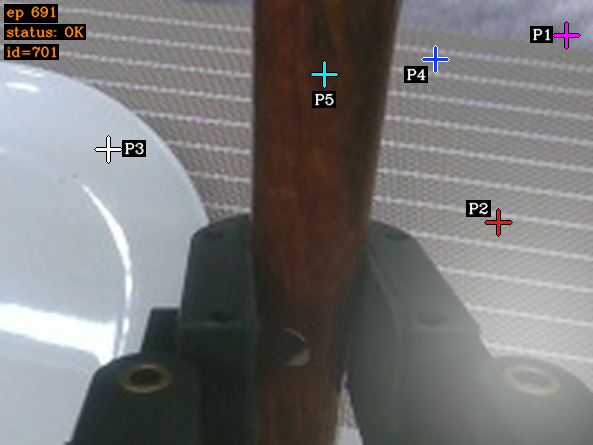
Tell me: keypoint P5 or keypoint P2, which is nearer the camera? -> Keypoint P5.
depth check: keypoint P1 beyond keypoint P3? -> Yes.
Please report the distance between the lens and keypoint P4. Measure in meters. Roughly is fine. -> 0.29 metres.
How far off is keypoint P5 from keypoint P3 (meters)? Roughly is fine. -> 0.18 metres.
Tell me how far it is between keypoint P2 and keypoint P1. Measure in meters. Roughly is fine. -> 1.01 metres.
